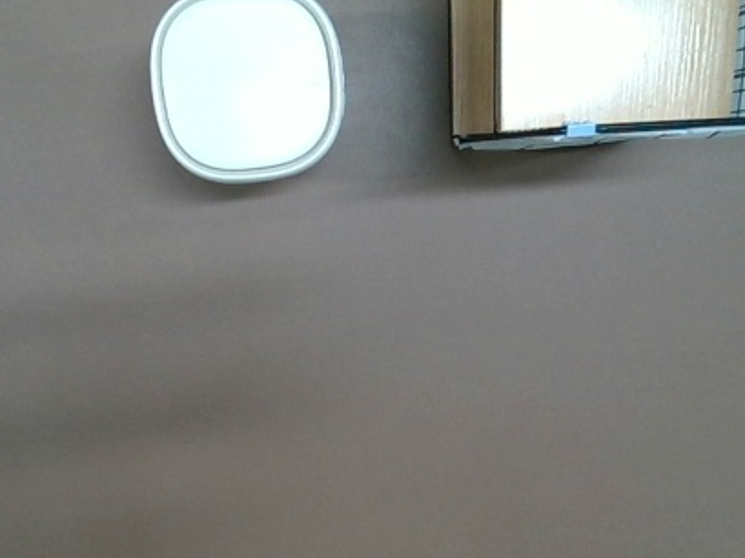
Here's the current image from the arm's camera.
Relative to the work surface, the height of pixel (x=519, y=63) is 16.6 cm.
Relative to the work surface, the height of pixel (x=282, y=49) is 13.8 cm.
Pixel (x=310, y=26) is 13.7 cm above the work surface.
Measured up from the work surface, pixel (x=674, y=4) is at 16.7 cm.
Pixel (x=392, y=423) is 0.0 cm above the work surface.
